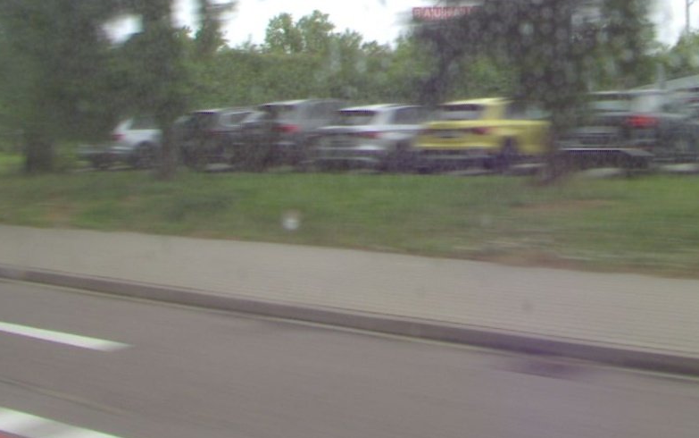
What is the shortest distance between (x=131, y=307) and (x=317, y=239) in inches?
120

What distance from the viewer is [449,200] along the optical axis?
445 inches

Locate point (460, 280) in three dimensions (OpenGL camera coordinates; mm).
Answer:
(1088, -566, -8497)

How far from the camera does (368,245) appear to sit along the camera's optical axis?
10.5 metres

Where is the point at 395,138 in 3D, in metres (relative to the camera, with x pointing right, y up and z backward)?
(0.90, 1.49, -16.96)

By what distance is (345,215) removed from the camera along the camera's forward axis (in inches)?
451

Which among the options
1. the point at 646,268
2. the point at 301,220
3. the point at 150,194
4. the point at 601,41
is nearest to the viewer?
the point at 646,268

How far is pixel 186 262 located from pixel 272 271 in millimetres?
1386

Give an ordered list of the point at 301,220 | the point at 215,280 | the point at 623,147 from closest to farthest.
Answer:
the point at 215,280
the point at 301,220
the point at 623,147

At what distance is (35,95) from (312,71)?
4253 cm

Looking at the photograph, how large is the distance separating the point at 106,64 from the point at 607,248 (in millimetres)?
9141

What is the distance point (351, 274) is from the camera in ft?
29.7

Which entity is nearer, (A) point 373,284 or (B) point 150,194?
(A) point 373,284

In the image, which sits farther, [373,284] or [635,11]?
[635,11]

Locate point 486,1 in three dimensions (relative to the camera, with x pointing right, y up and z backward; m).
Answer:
(1.71, 2.61, -10.66)

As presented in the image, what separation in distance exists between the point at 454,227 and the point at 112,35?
24.8 ft

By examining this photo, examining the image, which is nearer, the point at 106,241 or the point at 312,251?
the point at 312,251

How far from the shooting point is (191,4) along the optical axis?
16.3 metres

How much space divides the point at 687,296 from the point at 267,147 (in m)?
12.6

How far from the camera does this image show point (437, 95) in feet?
35.7

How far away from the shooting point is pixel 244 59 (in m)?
58.6

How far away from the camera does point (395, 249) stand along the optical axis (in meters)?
10.2

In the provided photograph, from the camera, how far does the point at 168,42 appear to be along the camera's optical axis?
1434cm
